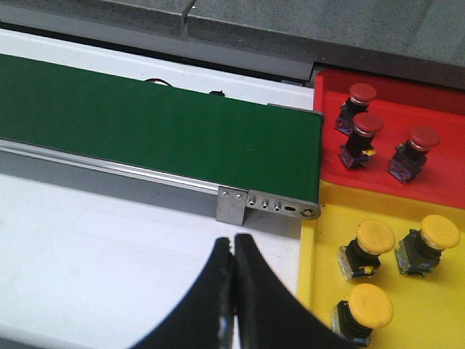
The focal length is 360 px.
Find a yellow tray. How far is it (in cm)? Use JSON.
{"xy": [429, 320], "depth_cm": 38.0}
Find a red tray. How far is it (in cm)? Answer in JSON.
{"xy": [405, 105], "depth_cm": 61.4}
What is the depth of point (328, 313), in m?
0.379
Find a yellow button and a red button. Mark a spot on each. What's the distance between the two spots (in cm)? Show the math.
Yellow button: at (370, 305), depth ≈ 31.0 cm
Red button: at (364, 92), depth ≈ 50.4 cm
Offset in the image plane ≈ 23.2 cm
Depth offset = 50.4 - 31.0 = 19.4 cm
Straight-line distance = sqrt(offset in the image plane^2 + depth offset^2) = sqrt(23.2^2 + 19.4^2) = 30.2 cm
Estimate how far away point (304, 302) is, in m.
0.362
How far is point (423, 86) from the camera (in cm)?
58.6
